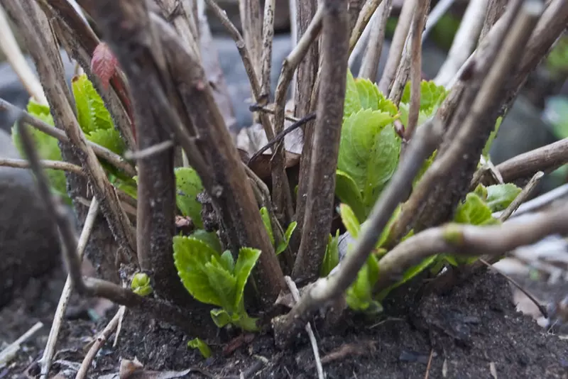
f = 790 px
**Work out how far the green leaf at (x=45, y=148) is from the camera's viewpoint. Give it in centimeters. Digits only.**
46.3

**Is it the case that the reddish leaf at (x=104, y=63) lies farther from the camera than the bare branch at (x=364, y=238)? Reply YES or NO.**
YES.

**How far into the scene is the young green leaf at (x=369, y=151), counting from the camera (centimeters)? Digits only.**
38.2

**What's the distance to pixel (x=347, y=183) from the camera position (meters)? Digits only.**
0.384

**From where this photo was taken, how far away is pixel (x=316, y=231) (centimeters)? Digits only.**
35.0

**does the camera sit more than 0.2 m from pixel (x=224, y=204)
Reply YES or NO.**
YES.

